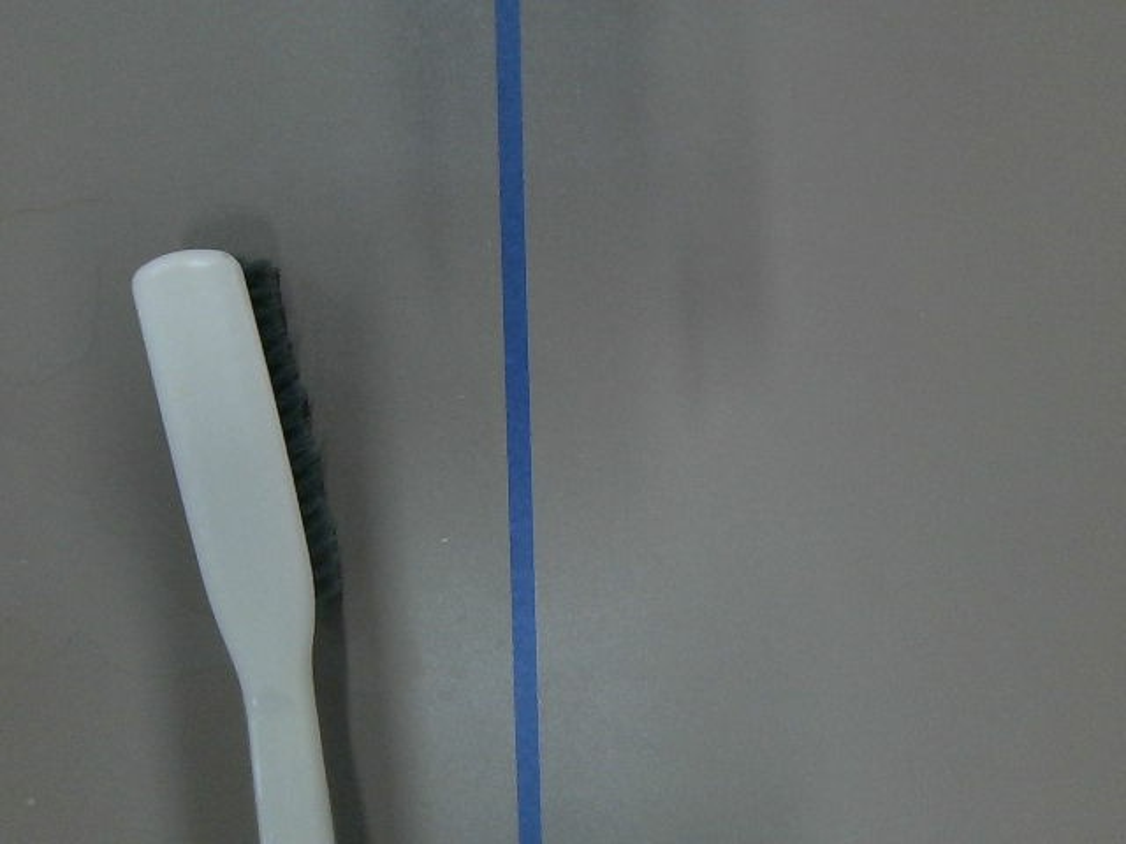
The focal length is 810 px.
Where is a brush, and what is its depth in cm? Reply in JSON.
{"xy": [233, 400], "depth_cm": 28.9}
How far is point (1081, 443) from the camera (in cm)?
35.2
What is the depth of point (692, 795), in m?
0.35
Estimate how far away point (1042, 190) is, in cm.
34.3
